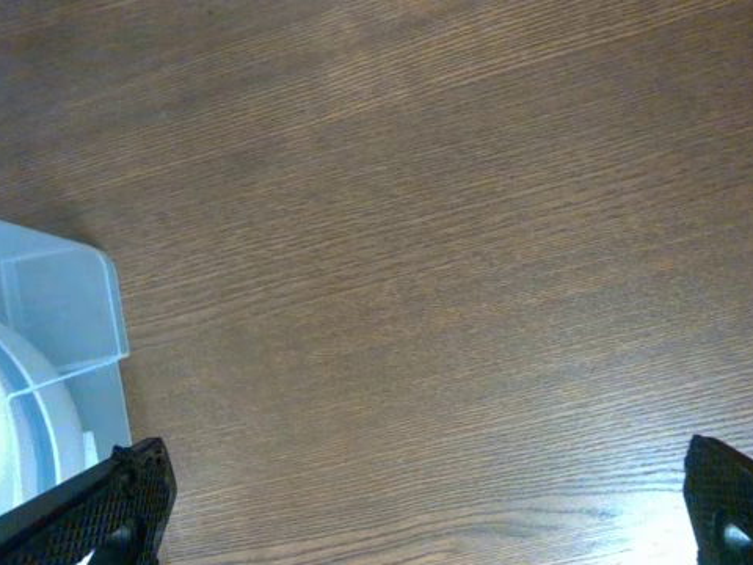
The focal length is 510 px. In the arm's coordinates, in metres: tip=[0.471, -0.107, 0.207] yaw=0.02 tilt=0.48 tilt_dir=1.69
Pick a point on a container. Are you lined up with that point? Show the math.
Container: at (5, 400)
Where the gripper would land: (436, 355)
Error right in the picture ≈ -0.210 m
Error up in the picture ≈ -0.019 m
Picture right, in the arm's axes = (cos(yaw), sin(yaw)) = (cos(0.02), sin(0.02)) = (1.000, 0.020)
Picture up, in the arm's axes = (-sin(yaw), cos(yaw)) = (-0.020, 1.000)
Move = error right × picture right + error up × picture up = -0.210 × (1.000, 0.020) + (-0.019) × (-0.020, 1.000) = (-0.210, -0.023) m
New position = tip + move = (0.471, -0.107) + (-0.210, -0.023) = (0.261, -0.130) m
Length of the move = √((-0.210)² + (-0.023)²) = 0.211 m
Lined up (within 0.02 m)? 0.211 ≥ 0.02, so no
